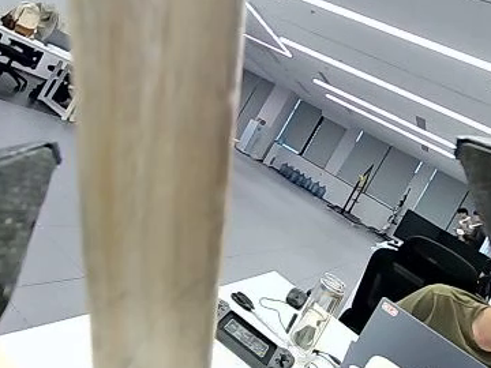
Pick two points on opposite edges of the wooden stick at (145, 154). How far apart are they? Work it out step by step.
Physical span ≈ 2.5 cm
Endpoints: (78, 159), (231, 148)
Span in pixels = √((231 - 78)² + (159 - 148)²) = 153 px
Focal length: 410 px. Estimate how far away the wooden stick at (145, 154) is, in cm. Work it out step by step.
Depth = focal length · physical span / span in pixels = 410 · 2.5 / 153 = 6.7 cm
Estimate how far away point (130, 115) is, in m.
0.065
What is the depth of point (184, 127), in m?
0.067
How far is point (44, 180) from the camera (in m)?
0.095
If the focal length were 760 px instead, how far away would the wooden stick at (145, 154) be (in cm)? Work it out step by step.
Depth = focal length · physical span / span in pixels = 760 · 2.5 / 153 = 12.4 cm
